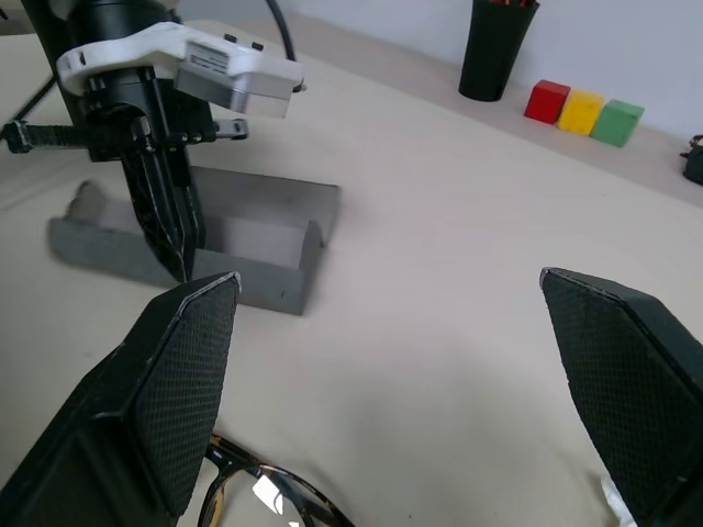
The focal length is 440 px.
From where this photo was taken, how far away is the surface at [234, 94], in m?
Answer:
0.176 metres
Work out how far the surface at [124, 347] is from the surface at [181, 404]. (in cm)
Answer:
1.3 centimetres
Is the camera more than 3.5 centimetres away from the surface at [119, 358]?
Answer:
yes
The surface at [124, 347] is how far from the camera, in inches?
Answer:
2.6 inches
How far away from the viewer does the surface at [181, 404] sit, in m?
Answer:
0.069 metres
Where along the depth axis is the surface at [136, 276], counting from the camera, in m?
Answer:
0.257 metres
